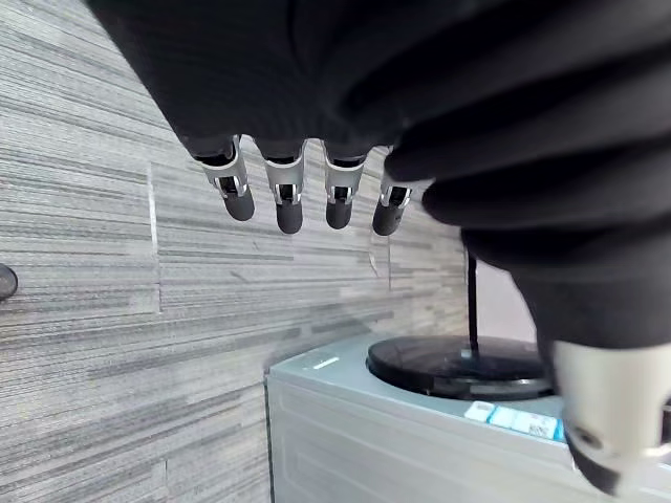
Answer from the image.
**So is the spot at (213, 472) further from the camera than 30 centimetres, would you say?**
Yes

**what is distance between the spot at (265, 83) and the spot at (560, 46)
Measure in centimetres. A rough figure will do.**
About 5 centimetres

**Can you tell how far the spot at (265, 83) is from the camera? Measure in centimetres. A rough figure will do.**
About 7 centimetres

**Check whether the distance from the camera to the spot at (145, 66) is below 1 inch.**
No

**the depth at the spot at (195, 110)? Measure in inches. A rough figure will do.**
About 3 inches

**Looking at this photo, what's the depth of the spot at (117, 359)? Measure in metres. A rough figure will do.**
About 0.59 metres

